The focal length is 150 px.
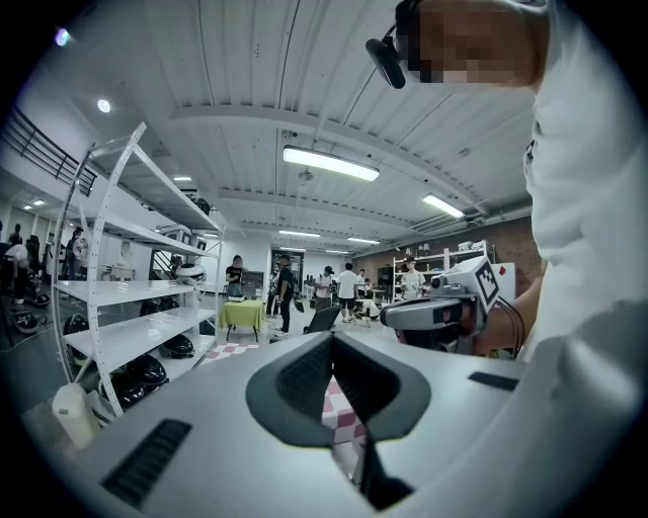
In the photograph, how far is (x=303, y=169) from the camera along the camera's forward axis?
2.25 meters

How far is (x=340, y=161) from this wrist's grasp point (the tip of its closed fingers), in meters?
1.88

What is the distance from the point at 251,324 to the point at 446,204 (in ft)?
13.05

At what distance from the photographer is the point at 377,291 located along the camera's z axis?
4966mm

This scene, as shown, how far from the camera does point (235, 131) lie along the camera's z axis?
139.9cm

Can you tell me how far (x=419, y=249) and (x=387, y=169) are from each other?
9.529 ft

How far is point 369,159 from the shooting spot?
1.93 m

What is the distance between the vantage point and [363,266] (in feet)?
17.14

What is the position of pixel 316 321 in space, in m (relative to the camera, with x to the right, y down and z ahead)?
(-0.081, 0.495, 1.157)

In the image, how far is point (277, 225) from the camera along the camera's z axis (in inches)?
179.40

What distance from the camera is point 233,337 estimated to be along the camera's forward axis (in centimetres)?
240.0

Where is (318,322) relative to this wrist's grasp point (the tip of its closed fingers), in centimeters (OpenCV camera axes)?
(-7.4, 46.3, 107.8)

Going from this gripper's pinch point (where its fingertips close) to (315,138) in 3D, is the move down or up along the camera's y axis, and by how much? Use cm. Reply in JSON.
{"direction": "up", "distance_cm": 132.9}

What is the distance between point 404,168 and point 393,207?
1.40 m

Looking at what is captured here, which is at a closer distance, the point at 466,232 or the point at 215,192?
the point at 215,192

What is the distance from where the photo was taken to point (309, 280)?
4.85m

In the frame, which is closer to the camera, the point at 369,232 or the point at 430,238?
the point at 430,238

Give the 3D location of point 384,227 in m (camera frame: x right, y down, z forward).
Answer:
(1.709, -0.942, 4.334)

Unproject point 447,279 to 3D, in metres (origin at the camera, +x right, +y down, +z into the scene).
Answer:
(0.196, 0.034, 0.211)

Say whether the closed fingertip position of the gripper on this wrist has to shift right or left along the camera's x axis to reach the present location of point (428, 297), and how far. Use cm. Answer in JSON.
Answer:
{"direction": "right", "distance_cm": 15.5}

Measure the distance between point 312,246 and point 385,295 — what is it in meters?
2.95

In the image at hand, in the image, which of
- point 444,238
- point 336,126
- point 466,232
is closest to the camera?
point 336,126

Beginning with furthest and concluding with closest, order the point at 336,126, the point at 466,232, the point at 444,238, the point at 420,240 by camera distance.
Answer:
the point at 420,240 → the point at 444,238 → the point at 466,232 → the point at 336,126

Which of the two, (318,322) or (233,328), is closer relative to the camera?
(318,322)

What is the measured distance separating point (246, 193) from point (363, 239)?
11.548 ft

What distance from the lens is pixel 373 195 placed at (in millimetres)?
2921

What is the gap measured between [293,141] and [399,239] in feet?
13.89
